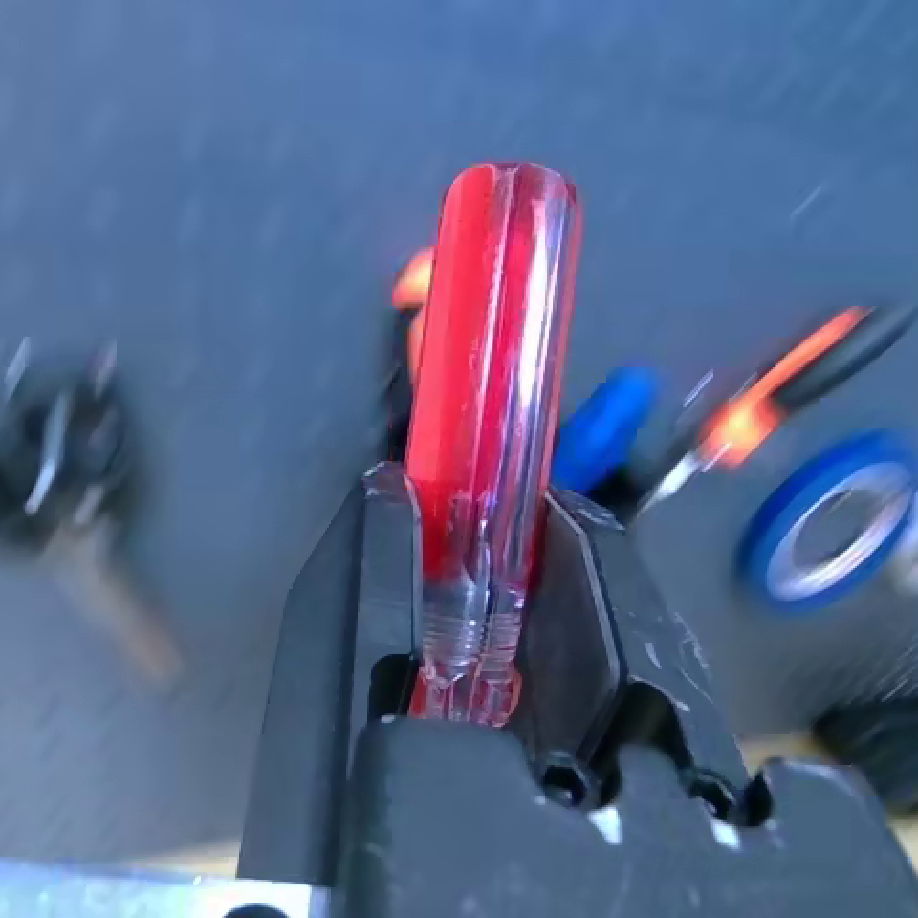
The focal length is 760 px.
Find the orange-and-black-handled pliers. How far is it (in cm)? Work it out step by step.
Position in the image: (857, 333)
Opposite edges: (644, 499), (892, 306)
Apparent size = √((892 - 644)² + (499 - 306)²) = 314 px
Physical size ≈ 14.0 cm
Distance from the camera = focal length × physical size / apparent size = 760 × 14.0 / 314 = 33.9 cm
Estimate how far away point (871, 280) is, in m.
0.33
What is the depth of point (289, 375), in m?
0.26
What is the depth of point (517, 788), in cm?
6.0
